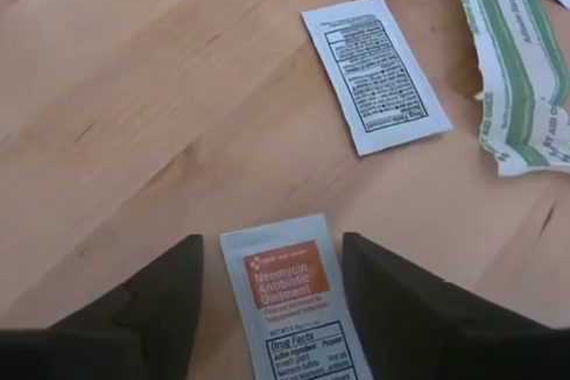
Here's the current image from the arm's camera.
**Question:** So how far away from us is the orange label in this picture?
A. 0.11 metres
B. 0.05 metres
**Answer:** A

